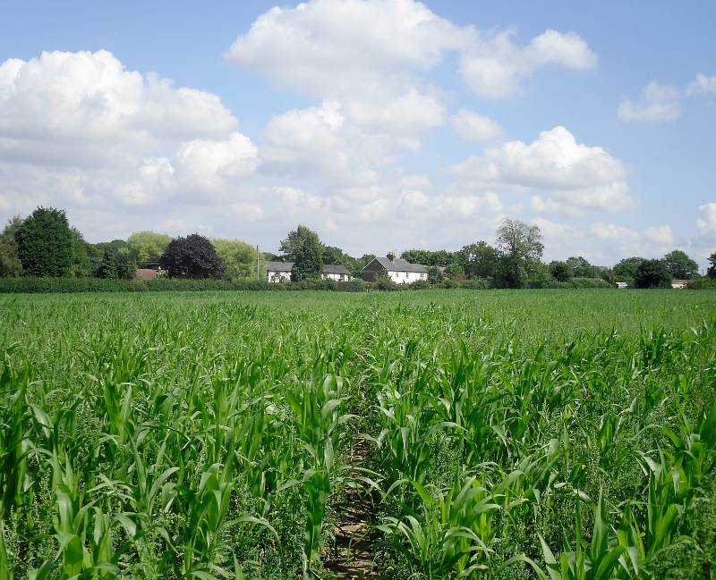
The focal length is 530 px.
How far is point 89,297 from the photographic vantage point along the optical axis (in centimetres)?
3356

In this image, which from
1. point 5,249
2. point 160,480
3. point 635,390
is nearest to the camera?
point 160,480

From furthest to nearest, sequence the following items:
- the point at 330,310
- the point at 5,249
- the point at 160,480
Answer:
1. the point at 5,249
2. the point at 330,310
3. the point at 160,480

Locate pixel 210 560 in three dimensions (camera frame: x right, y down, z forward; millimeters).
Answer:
(-849, 1563, 3027)

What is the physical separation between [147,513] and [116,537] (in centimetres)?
61

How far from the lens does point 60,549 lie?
2.51 m

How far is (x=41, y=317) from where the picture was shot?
14.9 metres

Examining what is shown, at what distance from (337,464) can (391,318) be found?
1048cm

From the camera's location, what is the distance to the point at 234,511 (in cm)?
405

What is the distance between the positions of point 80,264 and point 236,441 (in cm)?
8200

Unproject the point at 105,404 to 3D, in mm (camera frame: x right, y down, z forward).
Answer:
(-2298, 1041, 4773)

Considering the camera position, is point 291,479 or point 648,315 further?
point 648,315

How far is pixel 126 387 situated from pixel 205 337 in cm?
487

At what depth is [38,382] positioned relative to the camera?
4996mm

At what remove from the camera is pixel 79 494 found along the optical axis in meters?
3.34

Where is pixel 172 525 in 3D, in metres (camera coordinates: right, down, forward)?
(-1.26, 1.60, 3.57)

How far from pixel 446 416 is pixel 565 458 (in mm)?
1148

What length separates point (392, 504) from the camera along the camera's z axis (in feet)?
14.2

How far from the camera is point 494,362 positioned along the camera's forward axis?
7.30 metres

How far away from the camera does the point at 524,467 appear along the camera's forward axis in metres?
3.77

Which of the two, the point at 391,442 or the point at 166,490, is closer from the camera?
the point at 166,490

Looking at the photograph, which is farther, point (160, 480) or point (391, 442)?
point (391, 442)

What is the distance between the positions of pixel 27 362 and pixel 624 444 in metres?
5.49
